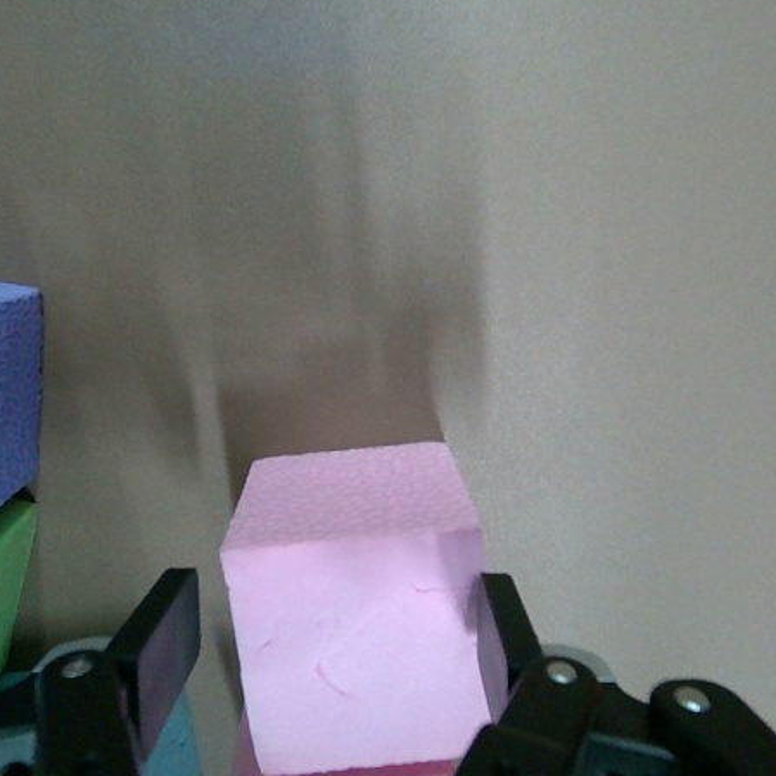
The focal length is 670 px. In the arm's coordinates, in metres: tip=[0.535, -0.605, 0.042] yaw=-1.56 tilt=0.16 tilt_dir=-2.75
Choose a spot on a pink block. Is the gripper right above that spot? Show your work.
Pink block: at (353, 547)
Going straight down, the gripper lands at: (338, 621)
Gap right in the picture ≈ 0.004 m
Gap up in the picture ≈ 0.025 m
Picture right, in the arm's axes = (cos(yaw), sin(yaw)) = (cos(-1.56), sin(-1.56)) = (0.011, -1.000)
Picture up, in the arm's axes = (-sin(yaw), cos(yaw)) = (1.000, 0.011)
Move = gap right · picture right + gap up · picture up = 0.004 · (0.011, -1.000) + 0.025 · (1.000, 0.011) = (0.025, -0.004) m
Target = tip + move = (0.535, -0.605) + (0.025, -0.004) = (0.560, -0.609) m
Length of the move = √(0.025² + (-0.004)²) = 0.025 m
Lined up (within 0.02 m)? 0.025 ≥ 0.02, so no
